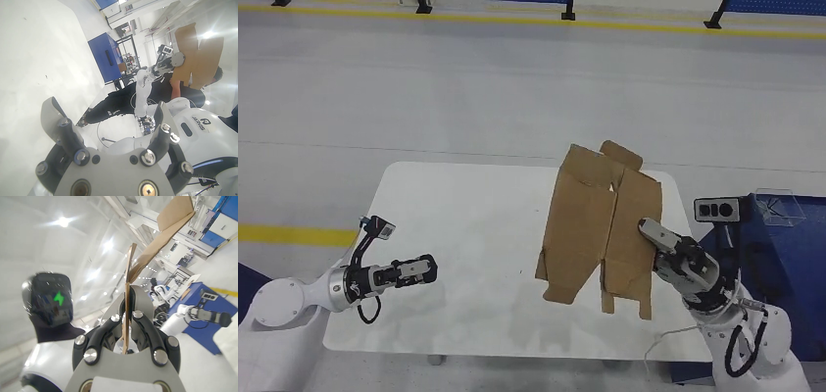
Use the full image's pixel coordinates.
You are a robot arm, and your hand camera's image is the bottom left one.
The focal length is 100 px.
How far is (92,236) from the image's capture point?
342.8cm

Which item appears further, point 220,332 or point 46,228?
point 46,228

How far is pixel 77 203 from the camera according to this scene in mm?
2566

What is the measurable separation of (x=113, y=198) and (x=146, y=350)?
405.0 centimetres

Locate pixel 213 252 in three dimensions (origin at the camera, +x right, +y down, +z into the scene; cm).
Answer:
(468.8, -208.6, 421.8)

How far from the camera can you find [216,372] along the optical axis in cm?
96.8

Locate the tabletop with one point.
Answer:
[232, 346]

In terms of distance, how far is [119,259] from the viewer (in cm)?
506.8

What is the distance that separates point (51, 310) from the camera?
0.348 meters

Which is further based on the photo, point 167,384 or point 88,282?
point 88,282

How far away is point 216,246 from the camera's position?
13.291 ft

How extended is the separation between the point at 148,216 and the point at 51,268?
4181mm

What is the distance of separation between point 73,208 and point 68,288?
3414 mm

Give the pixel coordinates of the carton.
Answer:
(163, 231)

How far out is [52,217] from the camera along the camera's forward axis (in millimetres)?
2389

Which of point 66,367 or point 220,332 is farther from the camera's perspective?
point 220,332

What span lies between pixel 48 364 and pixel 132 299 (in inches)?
12.26

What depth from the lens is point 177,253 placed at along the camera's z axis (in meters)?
5.952

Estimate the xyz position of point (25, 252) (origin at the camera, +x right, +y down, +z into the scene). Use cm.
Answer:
(-245.6, -109.3, 242.6)
